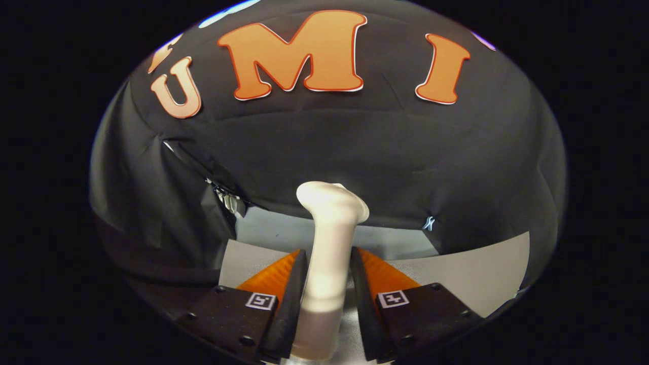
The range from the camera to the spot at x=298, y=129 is 30.6 cm.
